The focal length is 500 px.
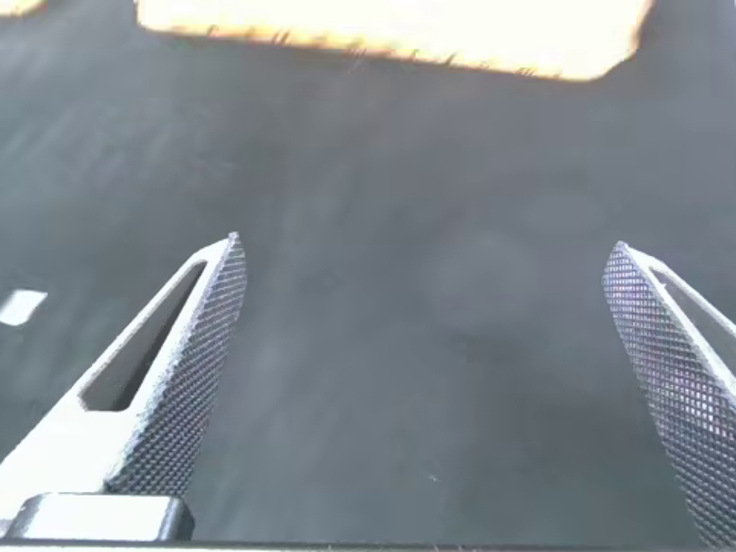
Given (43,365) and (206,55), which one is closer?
(43,365)

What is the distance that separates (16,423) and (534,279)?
293mm

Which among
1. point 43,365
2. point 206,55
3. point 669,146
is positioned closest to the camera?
point 43,365

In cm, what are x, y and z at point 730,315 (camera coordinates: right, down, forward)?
(20.8, 2.2, 27.5)

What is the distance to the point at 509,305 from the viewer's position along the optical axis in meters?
0.286

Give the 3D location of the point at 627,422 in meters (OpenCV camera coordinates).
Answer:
(0.134, 0.075, 0.250)

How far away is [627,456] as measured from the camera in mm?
242

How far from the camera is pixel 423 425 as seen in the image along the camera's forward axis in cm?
25.5

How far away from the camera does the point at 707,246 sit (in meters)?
0.299

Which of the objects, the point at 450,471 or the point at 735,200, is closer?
the point at 450,471

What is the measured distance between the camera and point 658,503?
0.230 metres

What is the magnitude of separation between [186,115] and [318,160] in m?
0.108

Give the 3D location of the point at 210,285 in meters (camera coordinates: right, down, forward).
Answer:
(-0.034, 0.002, 0.109)

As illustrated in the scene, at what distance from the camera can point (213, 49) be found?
409 mm

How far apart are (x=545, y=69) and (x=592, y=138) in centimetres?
7.8

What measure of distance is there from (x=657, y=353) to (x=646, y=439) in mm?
175

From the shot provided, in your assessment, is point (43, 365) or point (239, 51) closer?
point (43, 365)

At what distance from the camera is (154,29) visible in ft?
1.379

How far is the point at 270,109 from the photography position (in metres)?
0.377

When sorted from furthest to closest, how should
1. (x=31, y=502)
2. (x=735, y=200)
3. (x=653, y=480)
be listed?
(x=735, y=200), (x=653, y=480), (x=31, y=502)

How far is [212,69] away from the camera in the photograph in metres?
0.398

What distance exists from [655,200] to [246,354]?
277mm

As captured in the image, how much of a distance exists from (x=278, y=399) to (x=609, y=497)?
172mm
